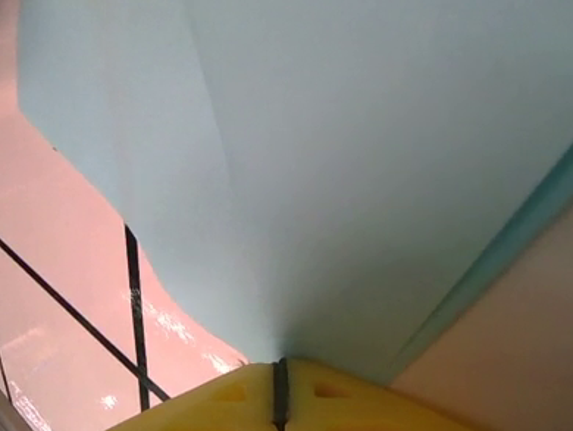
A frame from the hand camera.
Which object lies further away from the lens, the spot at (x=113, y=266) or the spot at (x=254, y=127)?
The spot at (x=113, y=266)

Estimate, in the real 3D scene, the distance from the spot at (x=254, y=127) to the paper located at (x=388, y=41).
2.5 cm

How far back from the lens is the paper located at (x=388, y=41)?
6.0 cm

